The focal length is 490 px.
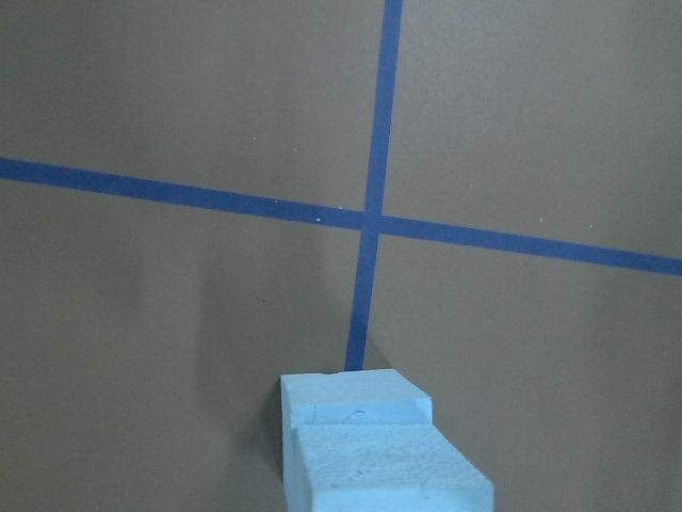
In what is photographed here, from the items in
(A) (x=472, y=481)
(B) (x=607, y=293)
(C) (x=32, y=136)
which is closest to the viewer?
(A) (x=472, y=481)

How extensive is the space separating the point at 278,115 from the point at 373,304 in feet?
0.366

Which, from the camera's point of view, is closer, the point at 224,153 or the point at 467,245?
the point at 224,153

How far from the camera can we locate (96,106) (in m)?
0.242

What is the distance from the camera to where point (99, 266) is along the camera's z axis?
24.4 centimetres

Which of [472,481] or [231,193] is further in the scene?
[231,193]

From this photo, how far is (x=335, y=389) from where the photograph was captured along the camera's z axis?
228mm

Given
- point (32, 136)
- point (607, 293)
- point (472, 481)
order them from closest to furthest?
point (472, 481), point (32, 136), point (607, 293)

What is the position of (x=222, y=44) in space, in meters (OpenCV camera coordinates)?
(-0.060, -0.109, 0.252)

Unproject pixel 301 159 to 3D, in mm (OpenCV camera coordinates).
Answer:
(-21, -52, 260)

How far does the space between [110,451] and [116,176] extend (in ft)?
0.449

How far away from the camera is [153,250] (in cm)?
24.8

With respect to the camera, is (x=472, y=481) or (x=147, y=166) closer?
(x=472, y=481)

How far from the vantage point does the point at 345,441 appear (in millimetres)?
189

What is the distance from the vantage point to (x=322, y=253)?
26.3 centimetres

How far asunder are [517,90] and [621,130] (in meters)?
0.070

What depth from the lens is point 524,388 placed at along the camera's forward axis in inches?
11.18

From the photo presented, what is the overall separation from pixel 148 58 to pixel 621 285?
0.955 ft

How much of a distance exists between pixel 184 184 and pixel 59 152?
0.060 meters

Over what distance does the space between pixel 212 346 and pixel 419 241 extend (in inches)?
4.84

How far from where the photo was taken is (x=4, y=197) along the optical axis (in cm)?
23.6

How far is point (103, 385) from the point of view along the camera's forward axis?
0.245 meters

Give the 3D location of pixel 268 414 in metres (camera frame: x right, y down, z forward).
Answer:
(-0.038, 0.082, 0.259)
